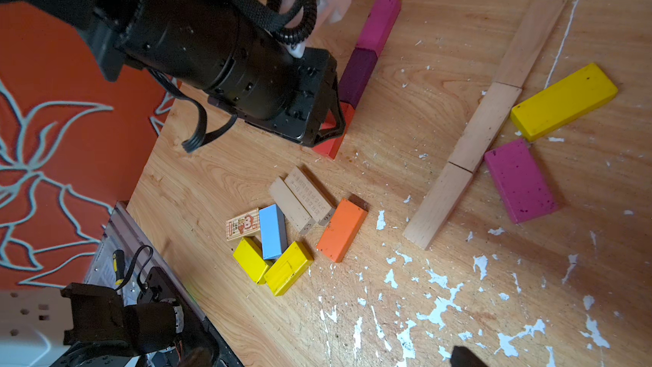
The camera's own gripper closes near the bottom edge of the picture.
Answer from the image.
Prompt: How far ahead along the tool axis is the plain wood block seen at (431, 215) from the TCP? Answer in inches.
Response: about 5.8 in

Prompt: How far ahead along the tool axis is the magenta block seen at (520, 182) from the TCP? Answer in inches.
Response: about 5.3 in

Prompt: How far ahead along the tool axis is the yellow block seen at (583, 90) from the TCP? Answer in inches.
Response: about 6.2 in

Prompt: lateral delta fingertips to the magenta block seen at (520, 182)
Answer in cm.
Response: 15.2 cm right

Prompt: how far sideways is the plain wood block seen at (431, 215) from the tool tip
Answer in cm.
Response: 9.0 cm right

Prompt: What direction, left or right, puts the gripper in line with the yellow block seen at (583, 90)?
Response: right

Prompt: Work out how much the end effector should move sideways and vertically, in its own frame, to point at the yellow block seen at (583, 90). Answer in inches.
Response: 7.7 in right, then 3.2 in up

